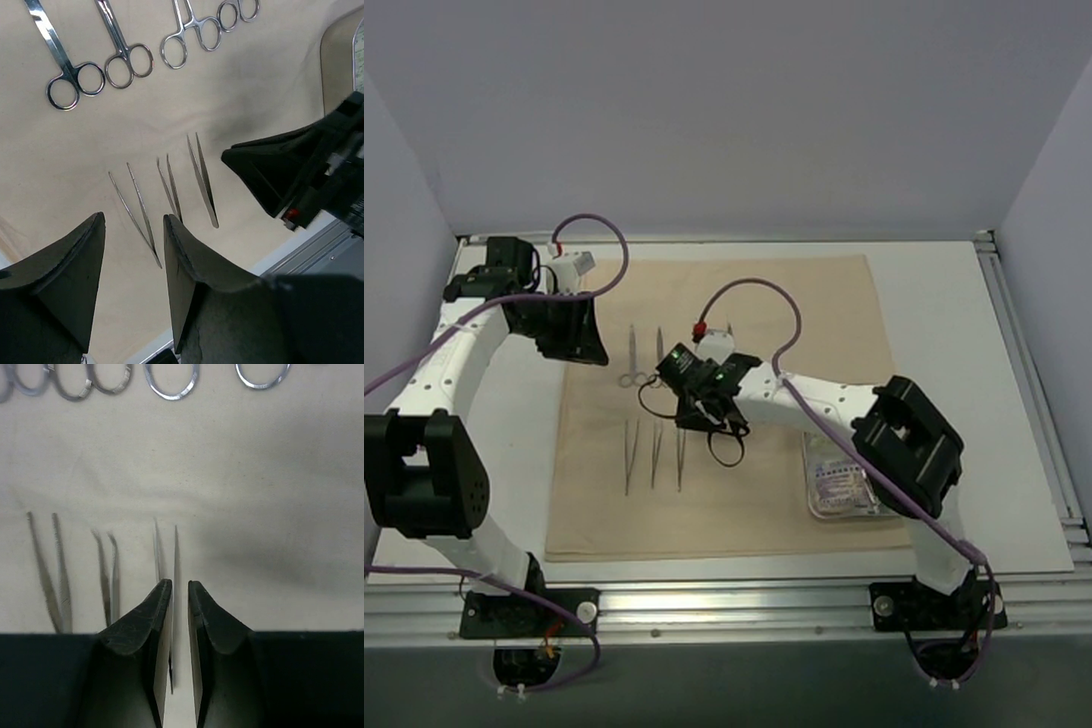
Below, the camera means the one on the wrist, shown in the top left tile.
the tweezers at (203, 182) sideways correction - Right by 7.1 centimetres.
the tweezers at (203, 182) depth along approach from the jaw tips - 14.2 centimetres.
